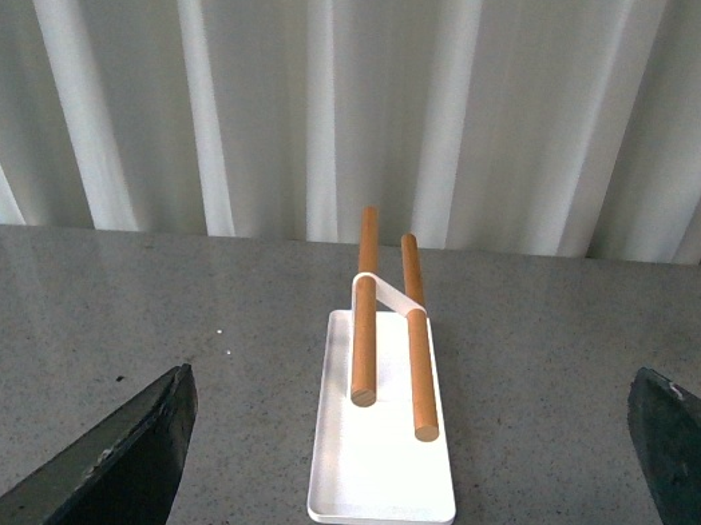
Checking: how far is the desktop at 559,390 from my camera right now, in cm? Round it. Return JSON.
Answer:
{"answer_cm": 50}
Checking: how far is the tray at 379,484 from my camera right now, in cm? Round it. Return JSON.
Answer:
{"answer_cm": 40}
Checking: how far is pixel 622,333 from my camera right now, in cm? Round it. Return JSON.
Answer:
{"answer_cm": 58}
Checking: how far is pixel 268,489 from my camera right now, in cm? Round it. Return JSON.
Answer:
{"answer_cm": 39}
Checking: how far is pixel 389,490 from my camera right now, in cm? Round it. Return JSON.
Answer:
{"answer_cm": 39}
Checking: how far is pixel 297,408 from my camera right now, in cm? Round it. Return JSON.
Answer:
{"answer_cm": 47}
